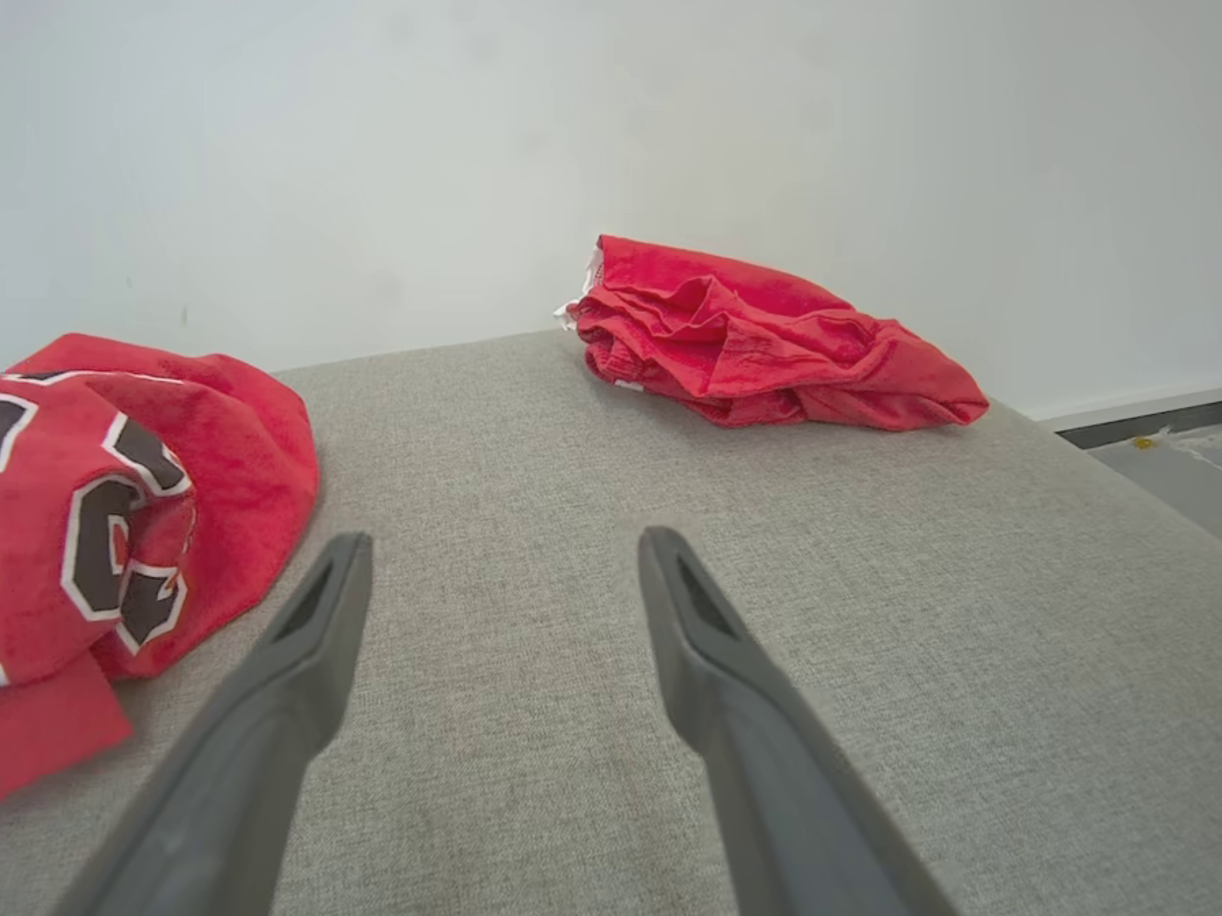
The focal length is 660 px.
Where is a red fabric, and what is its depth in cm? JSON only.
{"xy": [706, 328], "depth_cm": 28.3}
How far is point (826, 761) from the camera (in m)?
0.068
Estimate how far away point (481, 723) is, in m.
0.193
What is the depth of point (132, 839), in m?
0.059
